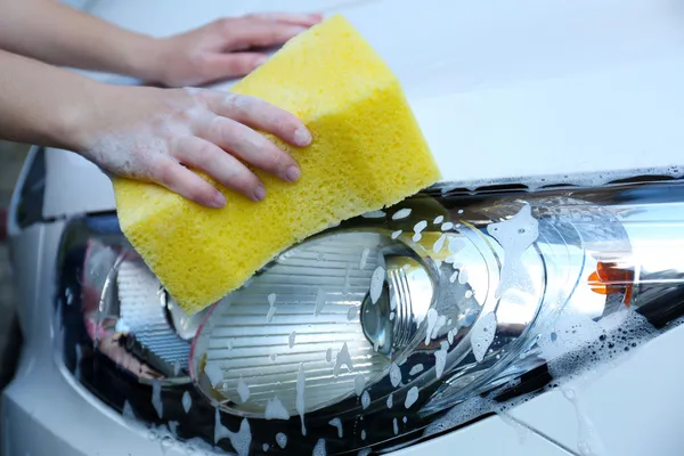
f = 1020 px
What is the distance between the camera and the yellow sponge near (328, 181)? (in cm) It's 71.9cm away.
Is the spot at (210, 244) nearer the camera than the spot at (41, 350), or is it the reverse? The spot at (210, 244), I think.
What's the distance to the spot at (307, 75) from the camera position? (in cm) 71.5cm or so.
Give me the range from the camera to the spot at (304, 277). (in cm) Its depth is about 71.0cm.
